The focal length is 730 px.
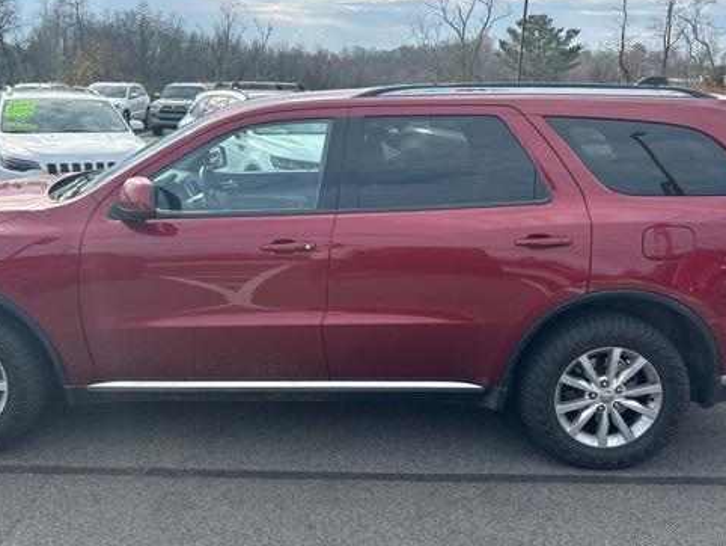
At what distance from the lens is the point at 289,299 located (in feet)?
11.1

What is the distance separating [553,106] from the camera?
11.6 feet

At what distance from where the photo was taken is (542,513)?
3.27 m

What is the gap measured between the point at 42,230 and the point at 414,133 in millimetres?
1805

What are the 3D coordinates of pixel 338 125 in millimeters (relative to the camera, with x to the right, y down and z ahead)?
(-119, -703, 3477)

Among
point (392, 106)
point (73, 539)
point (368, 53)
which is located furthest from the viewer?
point (368, 53)

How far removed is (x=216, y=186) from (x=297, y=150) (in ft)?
1.50

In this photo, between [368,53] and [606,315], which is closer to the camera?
[606,315]

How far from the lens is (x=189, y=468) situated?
3525mm

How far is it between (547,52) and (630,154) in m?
45.4

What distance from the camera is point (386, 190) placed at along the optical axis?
344 centimetres

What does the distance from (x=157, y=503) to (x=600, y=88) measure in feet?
9.81

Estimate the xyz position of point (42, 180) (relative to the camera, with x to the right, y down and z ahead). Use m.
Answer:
(-1.99, -0.58, 4.45)

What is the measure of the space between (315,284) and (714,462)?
2.21 m

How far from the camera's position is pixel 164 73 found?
165 feet

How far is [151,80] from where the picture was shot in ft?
165

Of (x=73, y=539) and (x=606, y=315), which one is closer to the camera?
(x=73, y=539)

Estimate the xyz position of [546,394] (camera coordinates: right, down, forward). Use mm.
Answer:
(875, 579, 3581)

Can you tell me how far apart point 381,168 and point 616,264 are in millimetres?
1164

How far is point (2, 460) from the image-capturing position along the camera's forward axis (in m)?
3.54

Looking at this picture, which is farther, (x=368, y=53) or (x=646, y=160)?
(x=368, y=53)

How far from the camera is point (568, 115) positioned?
11.5ft

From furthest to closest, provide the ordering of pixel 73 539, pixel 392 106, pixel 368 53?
pixel 368 53 > pixel 392 106 > pixel 73 539
